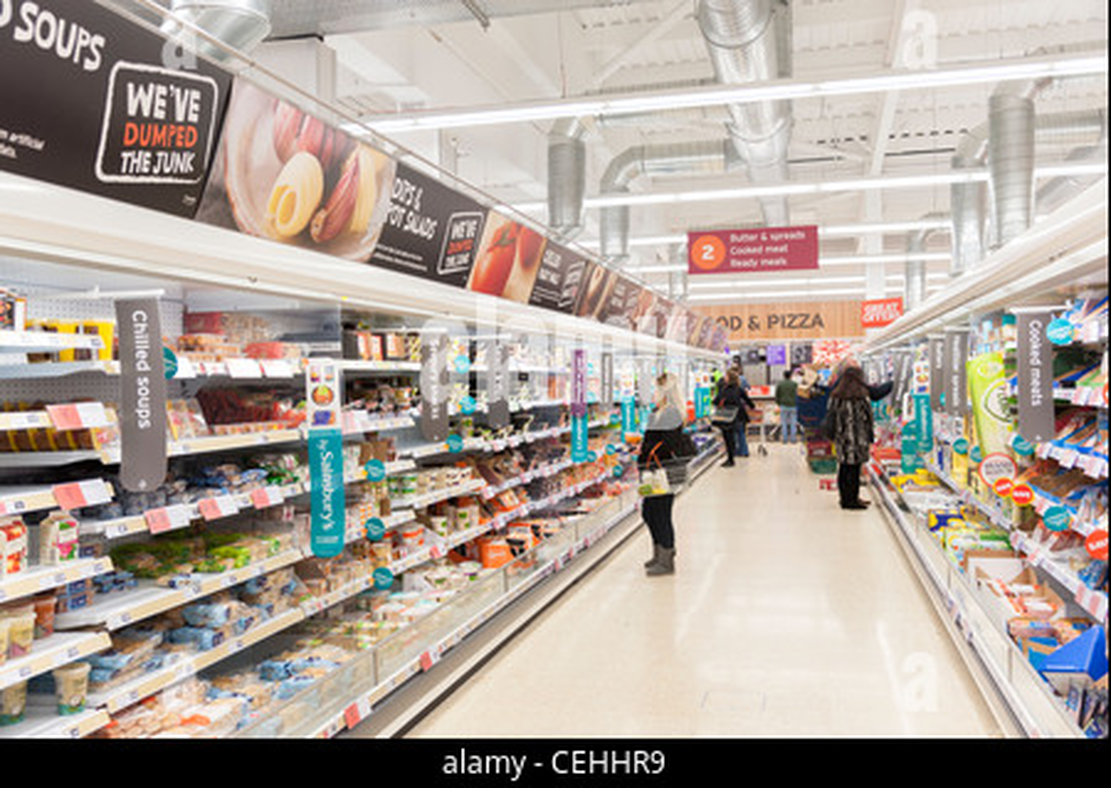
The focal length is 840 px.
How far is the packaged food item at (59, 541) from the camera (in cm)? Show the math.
Edges: (58, 511), (58, 564)
Physical size: about 15.8 cm
Size in the image = 564 - 511 = 53 px
Depth = focal length * physical size / size in the image = 840 * 15.8 / 53 = 250.4 cm
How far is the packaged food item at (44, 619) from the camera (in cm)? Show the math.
Edges: (45, 594), (47, 636)
Physical size: about 12.7 cm
Size in the image = sqrt((47 - 45)^2 + (636 - 594)^2) = 42 px
Depth = focal length * physical size / size in the image = 840 * 12.7 / 42 = 254.0 cm
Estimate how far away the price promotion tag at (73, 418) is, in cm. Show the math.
Edges: (49, 418), (106, 414)
Physical size: about 17.1 cm
Size in the image = sqrt((106 - 49)^2 + (418 - 414)^2) = 57 px
Depth = focal length * physical size / size in the image = 840 * 17.1 / 57 = 252.0 cm
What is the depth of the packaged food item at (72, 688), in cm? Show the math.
Edges: (72, 663), (72, 713)
Physical size: about 15.1 cm
Size in the image = 713 - 663 = 50 px
Depth = focal length * physical size / size in the image = 840 * 15.1 / 50 = 253.7 cm
